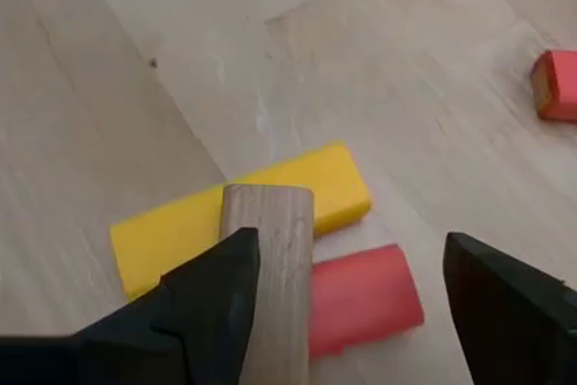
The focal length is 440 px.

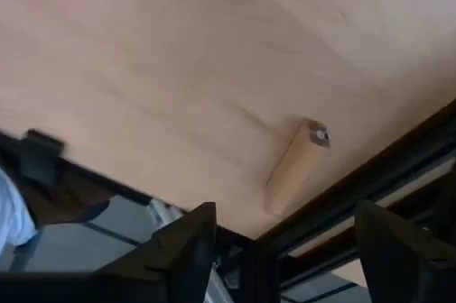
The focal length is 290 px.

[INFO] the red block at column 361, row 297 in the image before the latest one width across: 2.8 cm.
